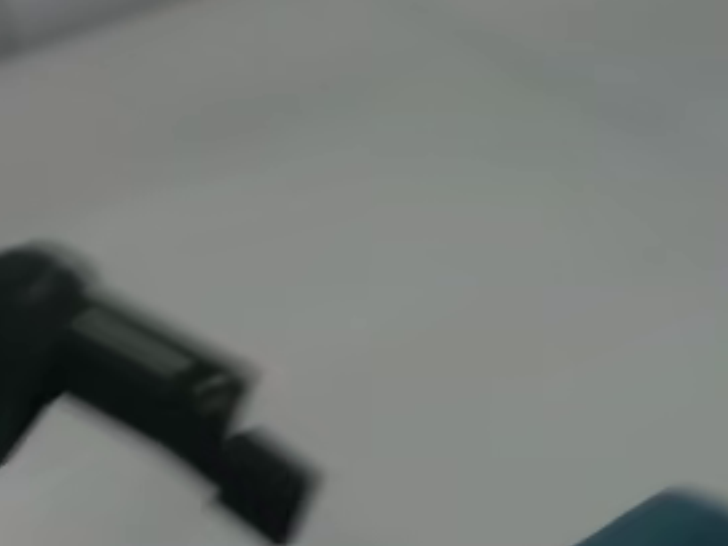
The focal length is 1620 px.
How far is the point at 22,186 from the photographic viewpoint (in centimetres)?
76.7

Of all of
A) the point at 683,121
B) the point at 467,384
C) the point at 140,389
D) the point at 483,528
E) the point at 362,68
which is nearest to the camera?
the point at 140,389

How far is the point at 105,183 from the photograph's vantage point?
75.6 cm

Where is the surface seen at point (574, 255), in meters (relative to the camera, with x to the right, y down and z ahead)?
(0.082, -0.007, 0.635)

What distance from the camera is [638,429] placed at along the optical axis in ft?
1.74

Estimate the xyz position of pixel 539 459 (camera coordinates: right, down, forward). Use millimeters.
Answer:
(57, 61, 526)

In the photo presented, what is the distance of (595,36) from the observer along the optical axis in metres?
0.81

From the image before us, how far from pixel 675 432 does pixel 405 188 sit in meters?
0.22

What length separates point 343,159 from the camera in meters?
0.74

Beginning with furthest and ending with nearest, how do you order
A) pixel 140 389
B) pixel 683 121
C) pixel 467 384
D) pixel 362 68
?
pixel 362 68 > pixel 683 121 > pixel 467 384 > pixel 140 389

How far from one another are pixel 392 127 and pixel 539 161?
83 mm

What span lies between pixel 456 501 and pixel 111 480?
124 millimetres

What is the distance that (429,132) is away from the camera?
2.458 ft

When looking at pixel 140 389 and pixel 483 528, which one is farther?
pixel 483 528

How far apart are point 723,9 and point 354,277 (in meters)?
0.27

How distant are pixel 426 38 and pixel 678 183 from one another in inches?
8.37

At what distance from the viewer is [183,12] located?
914 mm

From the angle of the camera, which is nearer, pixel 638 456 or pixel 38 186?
pixel 638 456

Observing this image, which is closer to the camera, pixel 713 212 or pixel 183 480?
pixel 183 480

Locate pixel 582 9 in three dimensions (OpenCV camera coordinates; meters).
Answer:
(0.111, -0.133, 0.838)

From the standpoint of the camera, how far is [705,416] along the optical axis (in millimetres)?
533

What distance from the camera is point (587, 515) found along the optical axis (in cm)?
49.7

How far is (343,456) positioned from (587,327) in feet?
0.35
